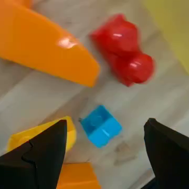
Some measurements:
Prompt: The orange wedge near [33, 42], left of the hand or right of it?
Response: left

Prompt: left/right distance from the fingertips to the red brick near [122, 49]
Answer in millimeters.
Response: right by 16

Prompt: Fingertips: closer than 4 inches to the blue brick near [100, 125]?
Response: yes

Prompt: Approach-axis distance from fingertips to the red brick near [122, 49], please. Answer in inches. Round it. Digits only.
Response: 2

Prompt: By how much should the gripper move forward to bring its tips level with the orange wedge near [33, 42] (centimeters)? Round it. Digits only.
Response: 3

